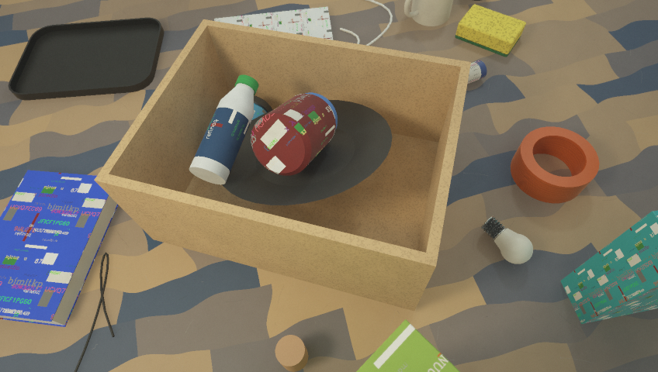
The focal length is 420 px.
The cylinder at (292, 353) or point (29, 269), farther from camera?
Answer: point (29, 269)
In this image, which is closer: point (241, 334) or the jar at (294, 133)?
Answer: jar at (294, 133)
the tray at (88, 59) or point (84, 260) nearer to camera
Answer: point (84, 260)
